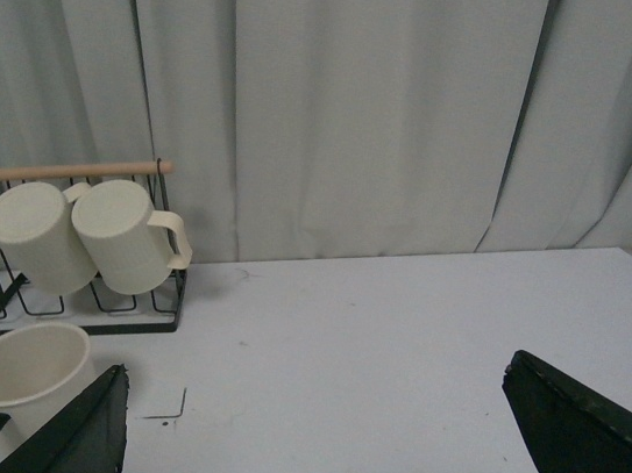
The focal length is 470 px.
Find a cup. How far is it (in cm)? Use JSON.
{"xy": [121, 229], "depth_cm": 42.1}
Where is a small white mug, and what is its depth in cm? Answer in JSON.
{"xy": [33, 368], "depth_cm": 40.9}
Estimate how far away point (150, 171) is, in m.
0.49
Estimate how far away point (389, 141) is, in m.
0.54
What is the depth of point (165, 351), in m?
0.50
